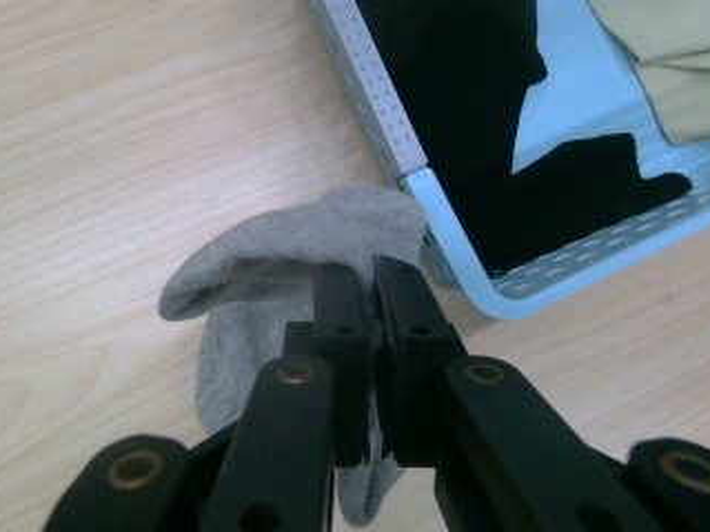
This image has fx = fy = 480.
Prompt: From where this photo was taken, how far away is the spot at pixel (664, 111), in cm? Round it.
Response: 28

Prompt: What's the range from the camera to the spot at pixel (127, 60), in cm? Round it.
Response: 24

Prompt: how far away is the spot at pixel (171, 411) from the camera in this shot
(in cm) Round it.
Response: 24

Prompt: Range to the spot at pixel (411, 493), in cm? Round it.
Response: 26

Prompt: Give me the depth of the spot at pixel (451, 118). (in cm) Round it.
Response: 26

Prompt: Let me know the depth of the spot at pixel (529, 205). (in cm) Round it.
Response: 26

